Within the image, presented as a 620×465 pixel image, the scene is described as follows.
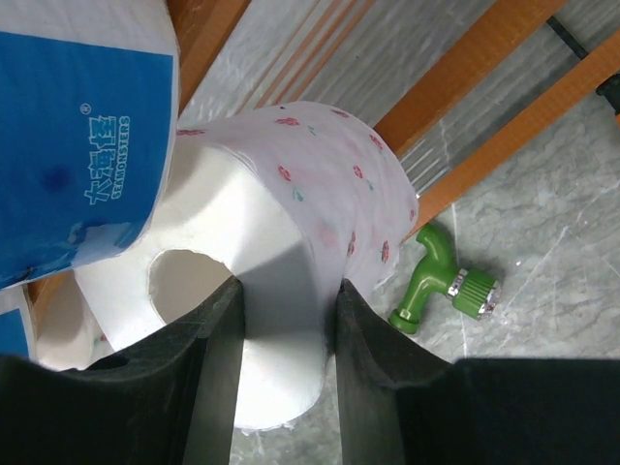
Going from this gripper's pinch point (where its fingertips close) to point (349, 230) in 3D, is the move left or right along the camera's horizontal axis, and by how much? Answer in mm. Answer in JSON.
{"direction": "right", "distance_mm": 21}

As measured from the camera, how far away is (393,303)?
416 millimetres

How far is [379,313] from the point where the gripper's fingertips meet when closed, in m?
0.301

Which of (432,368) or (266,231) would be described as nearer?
(432,368)

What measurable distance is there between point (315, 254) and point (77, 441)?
84 millimetres

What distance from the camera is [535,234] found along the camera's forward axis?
340 millimetres

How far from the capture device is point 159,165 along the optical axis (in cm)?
9.9

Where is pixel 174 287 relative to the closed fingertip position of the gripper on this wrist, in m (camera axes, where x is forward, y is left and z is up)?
(0.008, 0.044, -0.003)

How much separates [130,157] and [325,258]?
0.204 ft

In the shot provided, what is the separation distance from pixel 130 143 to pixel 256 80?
1.178ft

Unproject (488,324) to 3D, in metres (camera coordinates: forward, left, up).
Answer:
(0.378, -0.160, -0.082)

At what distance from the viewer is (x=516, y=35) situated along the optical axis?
0.178m

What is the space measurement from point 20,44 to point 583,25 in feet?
1.115

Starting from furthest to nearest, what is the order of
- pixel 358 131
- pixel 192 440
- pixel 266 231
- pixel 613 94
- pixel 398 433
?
pixel 613 94, pixel 358 131, pixel 266 231, pixel 192 440, pixel 398 433

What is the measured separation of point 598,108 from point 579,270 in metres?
0.124

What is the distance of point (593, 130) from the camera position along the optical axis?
11.95 inches

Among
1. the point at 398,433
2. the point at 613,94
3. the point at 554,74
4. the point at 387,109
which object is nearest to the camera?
the point at 398,433

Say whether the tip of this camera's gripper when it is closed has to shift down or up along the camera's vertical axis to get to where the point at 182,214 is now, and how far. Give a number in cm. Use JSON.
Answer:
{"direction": "up", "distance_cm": 2.4}

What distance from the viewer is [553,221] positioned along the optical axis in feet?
1.087

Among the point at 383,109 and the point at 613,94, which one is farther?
the point at 383,109

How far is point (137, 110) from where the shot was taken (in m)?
0.088

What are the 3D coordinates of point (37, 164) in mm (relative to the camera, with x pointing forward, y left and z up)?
(74, 49, 12)

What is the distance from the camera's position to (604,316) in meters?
0.332

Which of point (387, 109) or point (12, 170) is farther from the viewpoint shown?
point (387, 109)

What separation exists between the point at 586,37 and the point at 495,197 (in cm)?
12.6

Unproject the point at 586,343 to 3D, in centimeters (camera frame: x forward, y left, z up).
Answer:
(34.4, -22.6, -9.1)

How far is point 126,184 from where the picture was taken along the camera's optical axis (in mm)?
94
